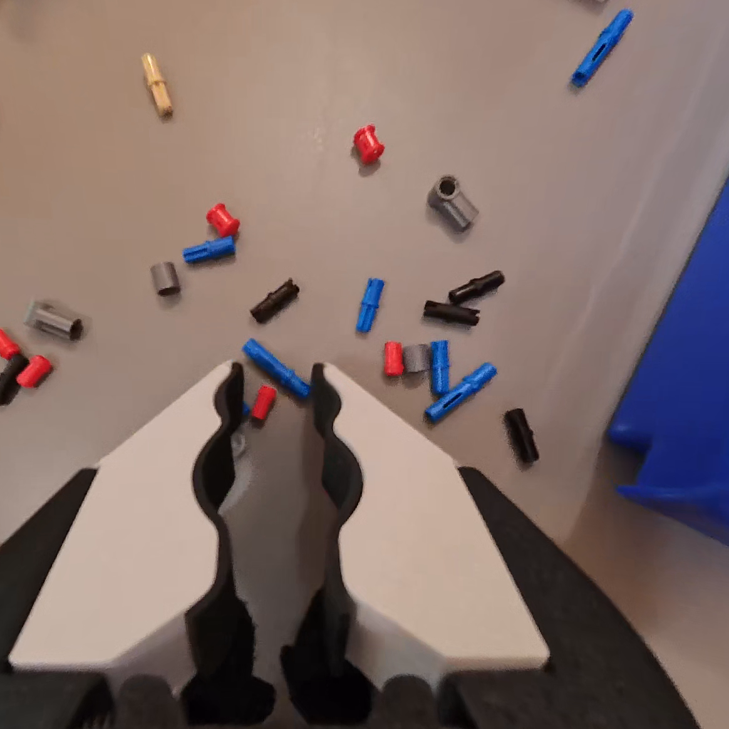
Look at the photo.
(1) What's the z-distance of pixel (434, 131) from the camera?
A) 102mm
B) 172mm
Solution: B
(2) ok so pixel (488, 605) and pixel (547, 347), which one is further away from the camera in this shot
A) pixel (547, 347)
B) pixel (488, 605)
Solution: A
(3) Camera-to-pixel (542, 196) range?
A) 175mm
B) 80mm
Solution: A
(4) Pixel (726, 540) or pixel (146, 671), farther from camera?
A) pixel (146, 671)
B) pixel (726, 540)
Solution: B
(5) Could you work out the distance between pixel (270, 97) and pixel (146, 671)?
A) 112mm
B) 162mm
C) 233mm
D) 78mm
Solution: B
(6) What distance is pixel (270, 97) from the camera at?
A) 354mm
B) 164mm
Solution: B
